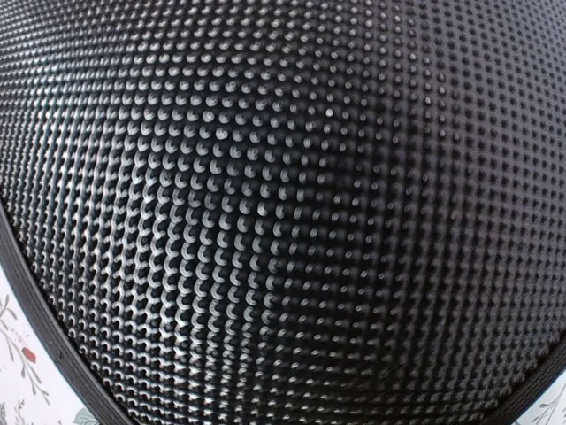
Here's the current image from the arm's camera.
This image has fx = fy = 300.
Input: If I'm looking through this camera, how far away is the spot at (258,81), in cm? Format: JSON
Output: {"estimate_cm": 10.2}
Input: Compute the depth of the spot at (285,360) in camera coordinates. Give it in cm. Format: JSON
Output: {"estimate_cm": 9.8}
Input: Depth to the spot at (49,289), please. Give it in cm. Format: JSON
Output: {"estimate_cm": 10.0}
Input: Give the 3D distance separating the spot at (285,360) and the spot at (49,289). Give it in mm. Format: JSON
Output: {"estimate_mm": 104}
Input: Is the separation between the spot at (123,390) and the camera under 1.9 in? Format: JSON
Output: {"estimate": false}
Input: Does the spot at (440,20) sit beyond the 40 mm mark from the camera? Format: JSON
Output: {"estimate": true}
